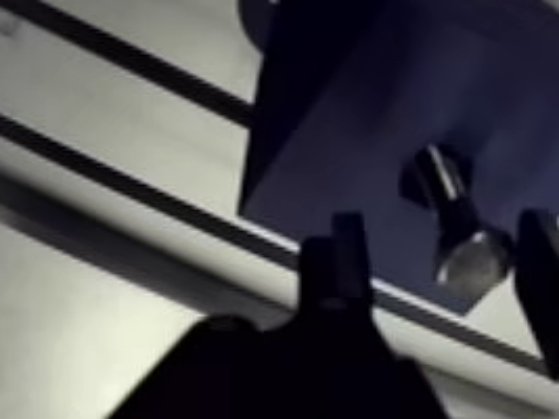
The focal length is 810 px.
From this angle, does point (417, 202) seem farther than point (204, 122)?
No

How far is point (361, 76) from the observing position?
181mm

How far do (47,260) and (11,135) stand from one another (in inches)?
2.03

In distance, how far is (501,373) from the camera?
0.35m

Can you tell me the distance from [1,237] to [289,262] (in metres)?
0.11

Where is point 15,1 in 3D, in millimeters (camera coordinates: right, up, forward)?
(-90, 70, 256)

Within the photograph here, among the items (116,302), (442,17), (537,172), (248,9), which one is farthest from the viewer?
(116,302)

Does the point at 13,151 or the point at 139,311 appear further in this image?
the point at 139,311

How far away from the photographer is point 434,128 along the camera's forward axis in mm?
189

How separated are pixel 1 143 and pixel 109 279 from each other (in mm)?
67

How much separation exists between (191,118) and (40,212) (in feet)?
0.25

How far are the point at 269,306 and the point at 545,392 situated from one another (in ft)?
0.47

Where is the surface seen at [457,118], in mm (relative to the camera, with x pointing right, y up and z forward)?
(42, 22, 188)

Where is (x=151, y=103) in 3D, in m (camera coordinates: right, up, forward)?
(-0.044, 0.036, 0.272)

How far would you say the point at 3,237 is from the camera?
0.30 m

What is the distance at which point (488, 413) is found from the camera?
14.05 inches

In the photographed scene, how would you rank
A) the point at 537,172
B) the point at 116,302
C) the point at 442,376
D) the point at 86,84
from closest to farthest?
the point at 537,172
the point at 86,84
the point at 116,302
the point at 442,376

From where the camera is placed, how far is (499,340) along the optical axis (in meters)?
0.34

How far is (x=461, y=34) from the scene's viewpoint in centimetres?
17.5

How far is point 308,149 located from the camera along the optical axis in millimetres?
195

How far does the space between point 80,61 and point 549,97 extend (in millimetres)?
156

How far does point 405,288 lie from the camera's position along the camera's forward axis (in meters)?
0.22

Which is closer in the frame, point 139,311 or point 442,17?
point 442,17
